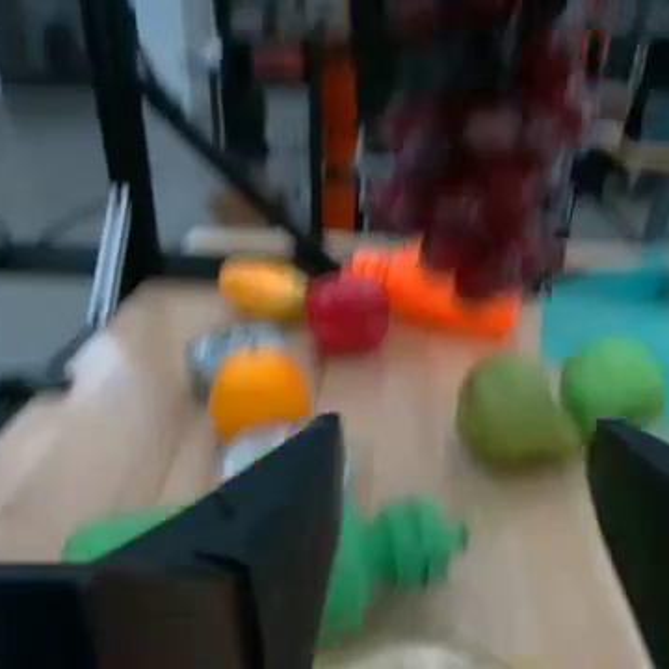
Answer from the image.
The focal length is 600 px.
Suppose something hits the orange located at <261, 396> on the side opposite the fruit located at <517, 430>. Does the orange located at <261, 396> move left or right in the image?
right
Is it wrong to say that the orange located at <261, 396> sits right of the fruit located at <517, 430> from the camera's point of view?
yes
